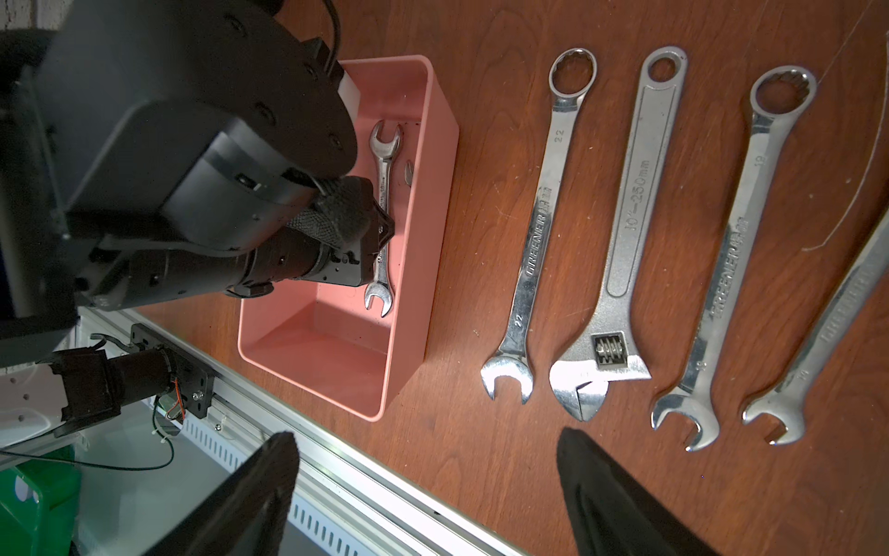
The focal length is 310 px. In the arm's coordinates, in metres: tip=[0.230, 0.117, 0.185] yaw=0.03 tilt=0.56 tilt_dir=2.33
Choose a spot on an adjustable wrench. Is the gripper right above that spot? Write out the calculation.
Adjustable wrench: pixel (600, 357)
Spot straight below the gripper: (519, 330)
Offset right in the picture: about 0.060 m
Offset up in the picture: about -0.013 m
Picture right, in the arm's axes = (cos(yaw), sin(yaw)) = (cos(0.03), sin(0.03)) = (1.000, 0.030)
Picture up, in the arm's axes = (-sin(yaw), cos(yaw)) = (-0.030, 1.000)
Move = offset right * picture right + offset up * picture up = 0.060 * (1.000, 0.030) + (-0.013) * (-0.030, 1.000) = (0.060, -0.011) m
New position = tip + move = (0.230, 0.117) + (0.060, -0.011) = (0.290, 0.106) m
Distance to move = sqrt(0.060^2 + (-0.011)^2) = 0.061 m
Lined up (within 0.02 m)? 0.061 >= 0.02, so no
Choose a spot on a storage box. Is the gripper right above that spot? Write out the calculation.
Storage box: pixel (347, 354)
Spot straight below the gripper: (519, 330)
Offset right in the picture: about -0.163 m
Offset up in the picture: about -0.034 m
Picture right, in the arm's axes = (cos(yaw), sin(yaw)) = (cos(0.03), sin(0.03)) = (1.000, 0.030)
Picture up, in the arm's axes = (-sin(yaw), cos(yaw)) = (-0.030, 1.000)
Move = offset right * picture right + offset up * picture up = -0.163 * (1.000, 0.030) + (-0.034) * (-0.030, 1.000) = (-0.162, -0.039) m
New position = tip + move = (0.230, 0.117) + (-0.162, -0.039) = (0.068, 0.078) m
Distance to move = sqrt((-0.162)^2 + (-0.039)^2) = 0.167 m
Lined up (within 0.02 m)? 0.167 >= 0.02, so no
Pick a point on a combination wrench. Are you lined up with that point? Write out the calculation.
Combination wrench: pixel (384, 151)
Spot straight below the gripper: (519, 330)
Offset right in the picture: about -0.122 m
Offset up in the picture: about 0.146 m
Picture right, in the arm's axes = (cos(yaw), sin(yaw)) = (cos(0.03), sin(0.03)) = (1.000, 0.030)
Picture up, in the arm's axes = (-sin(yaw), cos(yaw)) = (-0.030, 1.000)
Move = offset right * picture right + offset up * picture up = -0.122 * (1.000, 0.030) + 0.146 * (-0.030, 1.000) = (-0.126, 0.142) m
New position = tip + move = (0.230, 0.117) + (-0.126, 0.142) = (0.104, 0.259) m
Distance to move = sqrt((-0.126)^2 + 0.142^2) = 0.190 m
Lined up (within 0.02 m)? 0.190 >= 0.02, so no
